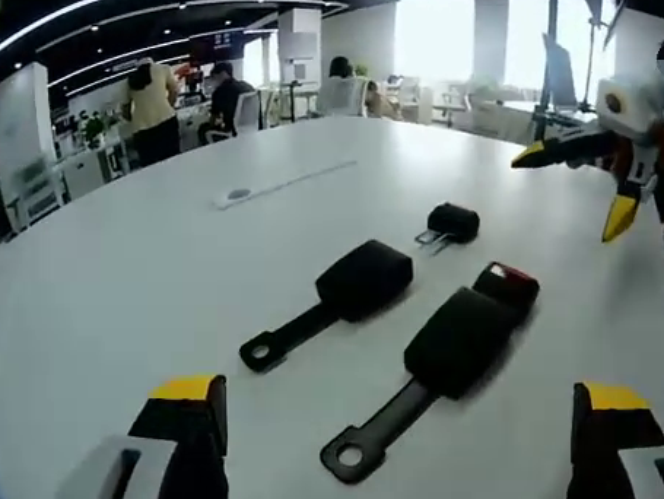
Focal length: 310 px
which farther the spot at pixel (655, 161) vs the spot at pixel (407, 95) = the spot at pixel (407, 95)
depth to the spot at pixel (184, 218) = 430 mm
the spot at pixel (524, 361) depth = 177 mm
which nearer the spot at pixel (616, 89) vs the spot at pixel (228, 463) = the spot at pixel (228, 463)
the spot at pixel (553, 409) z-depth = 139 mm
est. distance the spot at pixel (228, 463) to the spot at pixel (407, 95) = 4045 mm
